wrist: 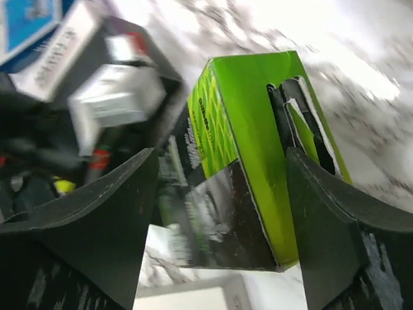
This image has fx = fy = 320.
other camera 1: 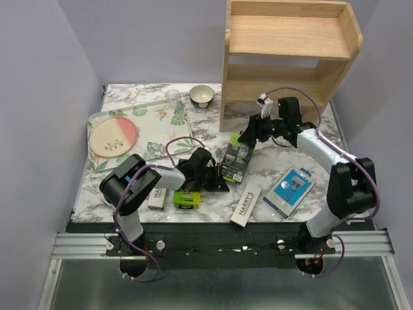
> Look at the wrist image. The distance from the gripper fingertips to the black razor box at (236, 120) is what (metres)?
0.018 meters
